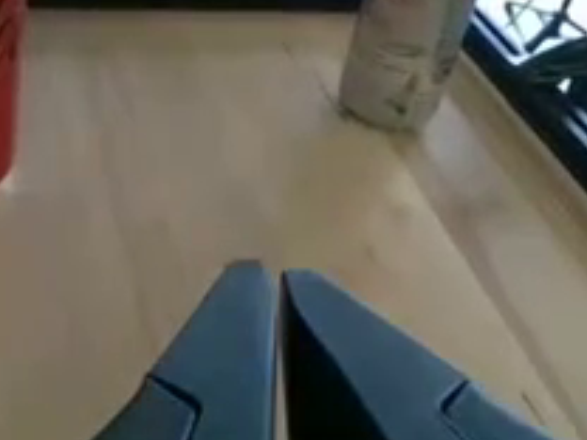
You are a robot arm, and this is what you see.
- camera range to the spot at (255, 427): 6.7 cm
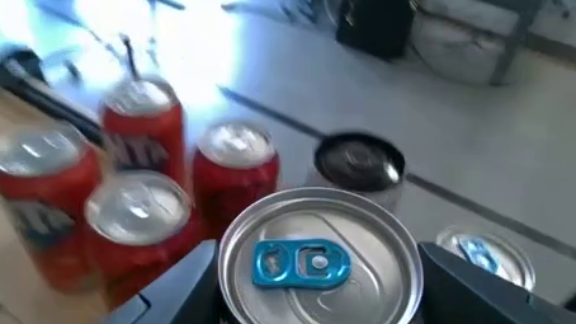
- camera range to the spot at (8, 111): 57.5 cm
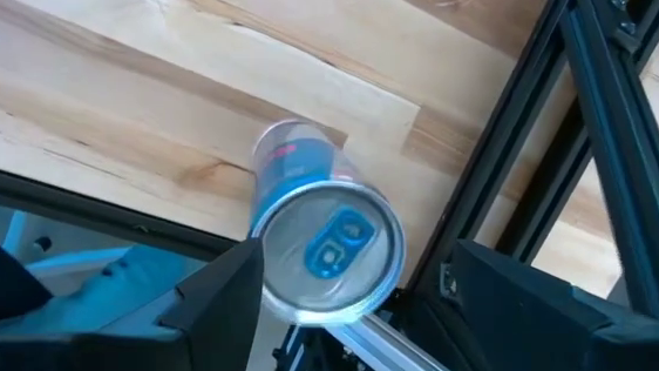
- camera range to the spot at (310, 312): 13.2 cm
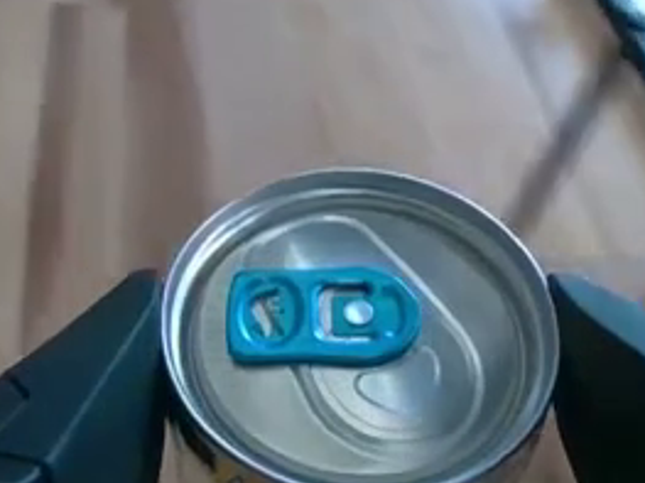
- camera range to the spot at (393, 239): 11.1 cm
